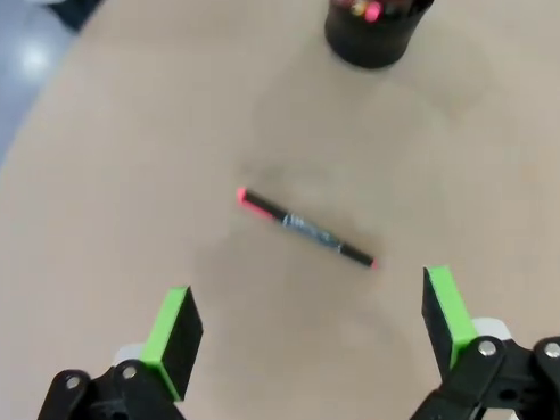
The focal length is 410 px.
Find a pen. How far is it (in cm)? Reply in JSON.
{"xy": [249, 198], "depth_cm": 36.0}
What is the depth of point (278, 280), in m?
0.359
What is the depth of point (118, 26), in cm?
38.8
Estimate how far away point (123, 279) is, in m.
0.359
